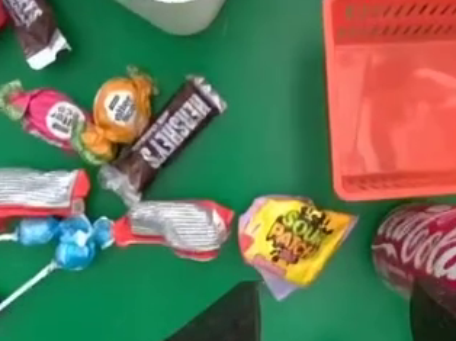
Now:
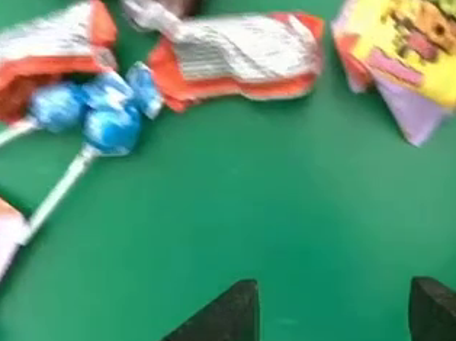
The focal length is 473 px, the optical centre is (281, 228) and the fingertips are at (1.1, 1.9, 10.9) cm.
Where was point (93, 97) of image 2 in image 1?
[65, 235]
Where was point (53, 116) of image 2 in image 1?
[32, 241]
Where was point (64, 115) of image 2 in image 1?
[40, 241]
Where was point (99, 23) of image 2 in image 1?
[78, 185]
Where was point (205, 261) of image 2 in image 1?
out of view
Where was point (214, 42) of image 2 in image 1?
[157, 220]
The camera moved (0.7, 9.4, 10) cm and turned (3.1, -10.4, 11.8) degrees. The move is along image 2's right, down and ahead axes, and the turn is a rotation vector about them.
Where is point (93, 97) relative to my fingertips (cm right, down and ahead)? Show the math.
In image 1: (65, 235)
Lens distortion: small
With the camera's turn undone = (65, 235) rotated by (-3.1, 10.4, -11.8) degrees = (169, 292)
Disparity in y = 292 - 97 = 195 px
Pixels from centre = 292 - 228 = 64 px
Depth = (focal length * move down - pixels from centre * move ahead) / disparity = (473 * 9.4 - 64 * 10) / 195 = (4446.2 - 640) / 195 = 3806.2 / 195 = 19.5 cm
Right of the camera = (x - centre x) * depth / focal length = (93 - 281) * 19.5 / 473 = -7.8 cm
Down from the camera = (y - centre y) * depth / focal length = (97 - 228) * 19.5 / 473 = -5.4 cm
From the fingertips = (right, down, depth) - fingertips = (-7.8, -5.4, 19.5) - (1.1, 1.9, 10.9) = (-8.9, -7.3, 8.6) cm
Would closing now pinch that exact spot? no
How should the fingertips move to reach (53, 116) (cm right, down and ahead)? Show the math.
In image 1: (32, 241)
Lens distortion: small
With the camera's turn undone = (32, 241) rotated by (-3.1, 10.4, -11.8) degrees = (141, 304)
Disparity in y = 304 - 116 = 188 px
Pixels from centre = 304 - 228 = 76 px
Depth = (focal length * move down - pixels from centre * move ahead) / disparity = (473 * 9.4 - 76 * 10) / 188 = (4446.2 - 760) / 188 = 3686.2 / 188 = 19.6 cm
Right of the camera ≈ -9.6 cm
Down from the camera ≈ -4.7 cm
From the fingertips = (right, down, depth) - fingertips = (-9.6, -4.7, 19.6) - (1.1, 1.9, 10.9) = (-10.7, -6.6, 8.7) cm
Would closing now pinch that exact spot? no
